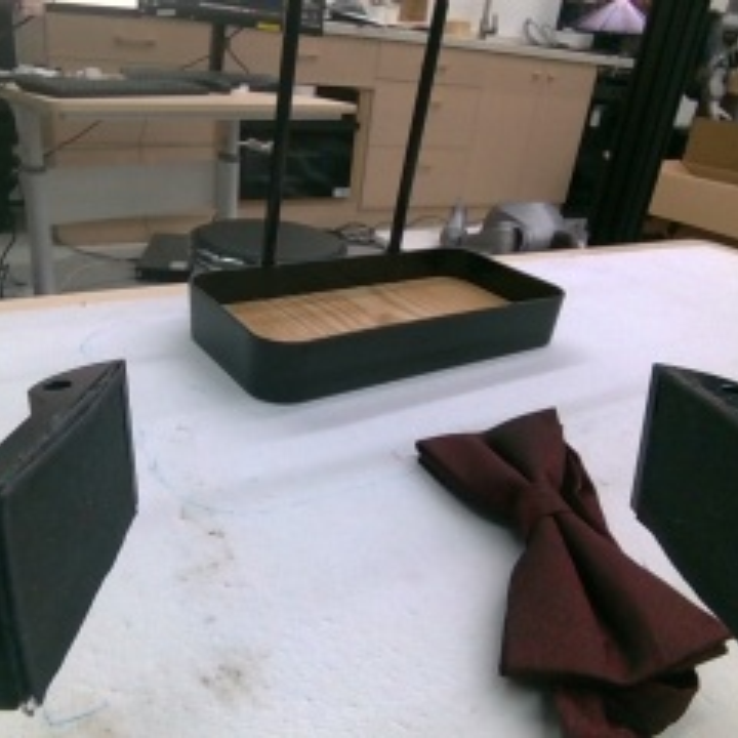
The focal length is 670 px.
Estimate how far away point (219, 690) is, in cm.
16.0
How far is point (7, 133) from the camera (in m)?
2.331
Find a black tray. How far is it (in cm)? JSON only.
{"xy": [367, 352], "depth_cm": 30.4}
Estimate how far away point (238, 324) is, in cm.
29.3
